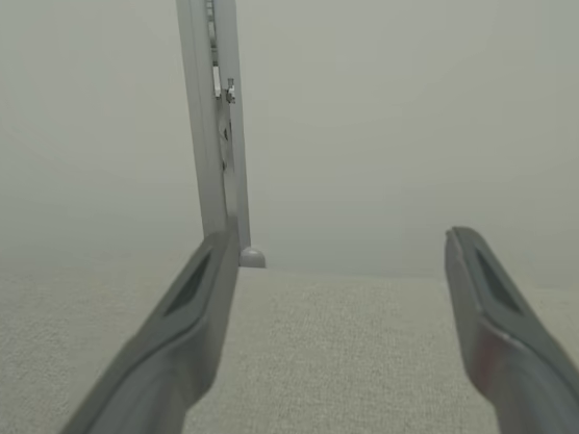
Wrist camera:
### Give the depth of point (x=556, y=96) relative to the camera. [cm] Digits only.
59.5

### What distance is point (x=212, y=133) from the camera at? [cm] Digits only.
72.5

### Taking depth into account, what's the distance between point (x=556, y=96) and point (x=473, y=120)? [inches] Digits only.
4.0

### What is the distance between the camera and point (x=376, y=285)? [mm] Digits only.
445

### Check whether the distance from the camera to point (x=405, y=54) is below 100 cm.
yes

